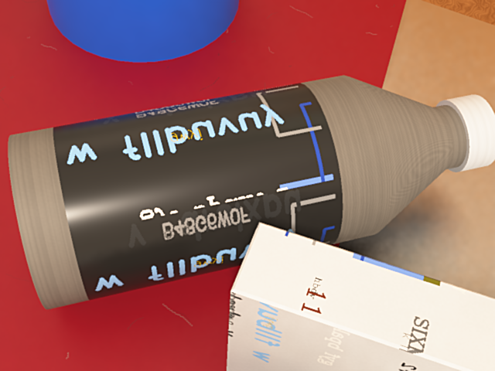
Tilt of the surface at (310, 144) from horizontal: 21°
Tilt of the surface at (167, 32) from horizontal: 90°
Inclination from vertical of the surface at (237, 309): 0°
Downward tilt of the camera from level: 55°
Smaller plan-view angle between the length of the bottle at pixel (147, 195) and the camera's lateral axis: 16°
